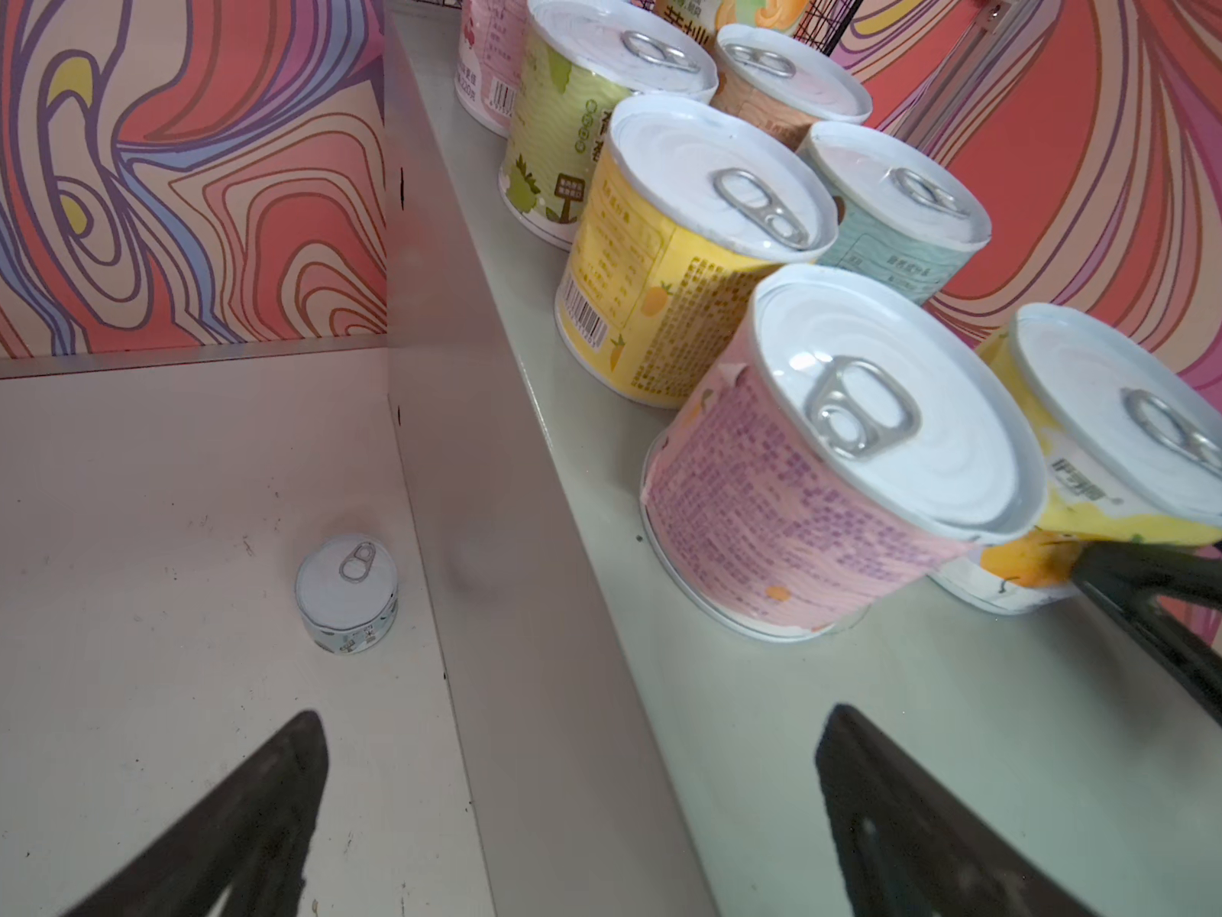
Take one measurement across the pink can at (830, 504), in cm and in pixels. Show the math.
Physical size ≈ 9.3 cm
Edges: (746, 633), (945, 328)
Size in the image = √((945 - 746)² + (633 - 328)²) = 364 px
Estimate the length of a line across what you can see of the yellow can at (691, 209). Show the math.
Physical size ≈ 9.5 cm
Edges: (566, 345), (763, 133)
Size in the image = √((763 - 566)² + (345 - 133)²) = 289 px
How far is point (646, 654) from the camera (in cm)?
13.3
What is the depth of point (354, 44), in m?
0.422
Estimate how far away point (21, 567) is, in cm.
39.9
